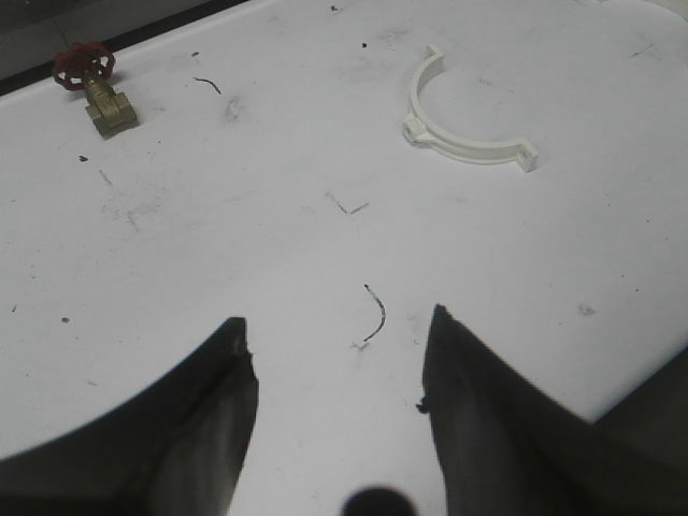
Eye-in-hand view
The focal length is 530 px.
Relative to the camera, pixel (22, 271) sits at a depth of 38.0cm.
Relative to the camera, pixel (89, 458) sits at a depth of 6.6cm.
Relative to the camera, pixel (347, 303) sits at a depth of 36.3cm.
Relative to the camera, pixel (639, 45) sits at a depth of 50.3cm.
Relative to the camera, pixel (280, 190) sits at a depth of 41.6cm.
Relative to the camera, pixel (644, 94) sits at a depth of 46.8cm.
